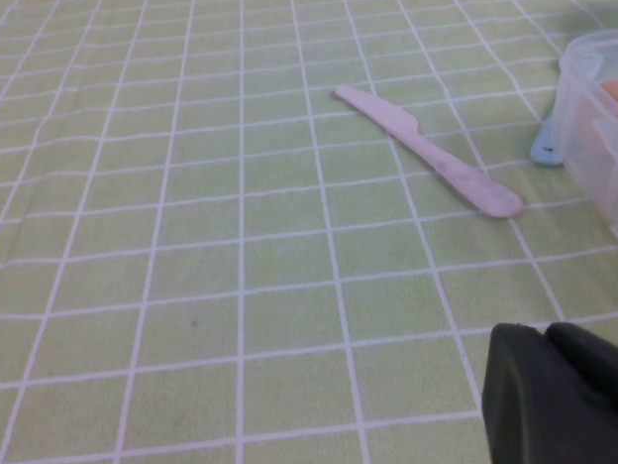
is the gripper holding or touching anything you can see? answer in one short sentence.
no, it doesn't look like it's holding anything in view.
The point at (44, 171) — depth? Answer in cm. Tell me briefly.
Looks like 43.0 centimetres.
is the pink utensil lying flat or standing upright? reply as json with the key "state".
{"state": "lying flat"}
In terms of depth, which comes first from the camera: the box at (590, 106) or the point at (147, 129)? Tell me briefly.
The box at (590, 106), by the look of it.
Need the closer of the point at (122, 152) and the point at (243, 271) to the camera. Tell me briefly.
That would be the point at (243, 271).
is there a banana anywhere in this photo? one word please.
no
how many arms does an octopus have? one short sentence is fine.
an octopus has eight arms.
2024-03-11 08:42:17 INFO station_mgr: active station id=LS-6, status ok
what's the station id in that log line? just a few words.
station id LS-6
